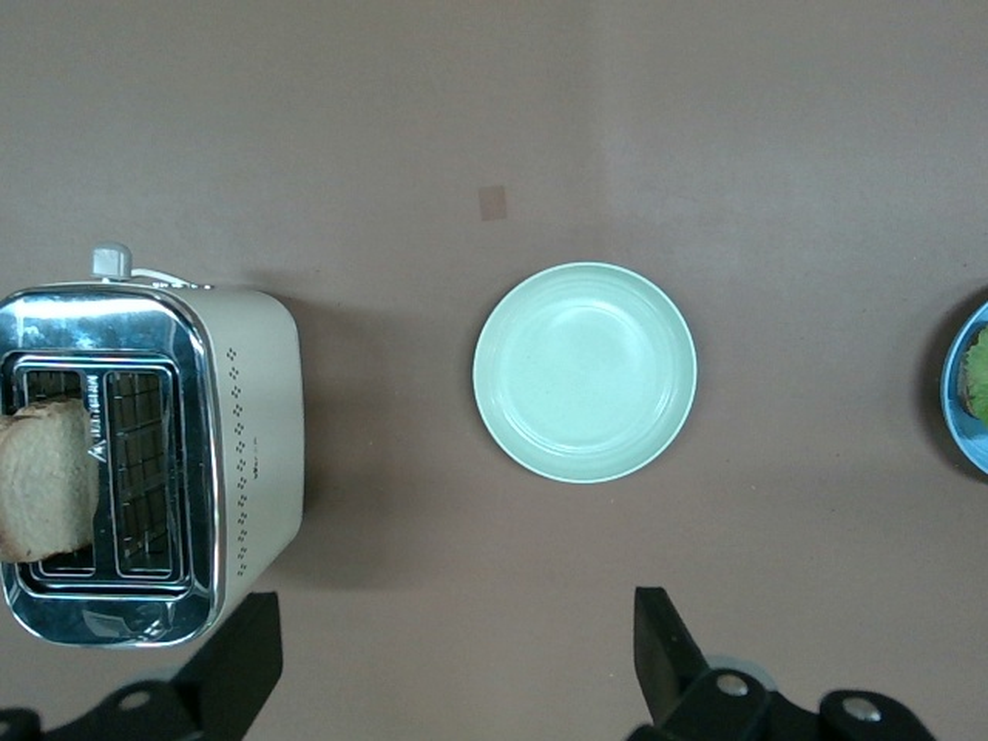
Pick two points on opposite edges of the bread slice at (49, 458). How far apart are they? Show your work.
True span ≈ 9.9 cm
Edges: (49, 402), (49, 556)
Span in the image = 556 - 402 = 154 px
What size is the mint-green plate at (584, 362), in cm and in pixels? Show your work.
True span ≈ 19.8 cm
Edges: (474, 372), (695, 372)
Span in the image = 695 - 474 = 221 px
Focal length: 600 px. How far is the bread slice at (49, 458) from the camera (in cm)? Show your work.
Depth = focal length * true span / span in the image = 600 * 9.9 / 154 = 38.6 cm
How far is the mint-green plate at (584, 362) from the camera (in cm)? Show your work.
Depth = focal length * true span / span in the image = 600 * 19.8 / 221 = 53.8 cm
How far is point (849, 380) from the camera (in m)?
0.555
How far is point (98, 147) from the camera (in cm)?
53.9
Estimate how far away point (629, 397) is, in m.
0.551
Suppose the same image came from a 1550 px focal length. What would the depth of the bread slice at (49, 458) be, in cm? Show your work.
Depth = focal length * true span / span in the image = 1550 * 9.9 / 154 = 99.6 cm
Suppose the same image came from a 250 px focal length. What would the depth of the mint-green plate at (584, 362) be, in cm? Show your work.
Depth = focal length * true span / span in the image = 250 * 19.8 / 221 = 22.4 cm
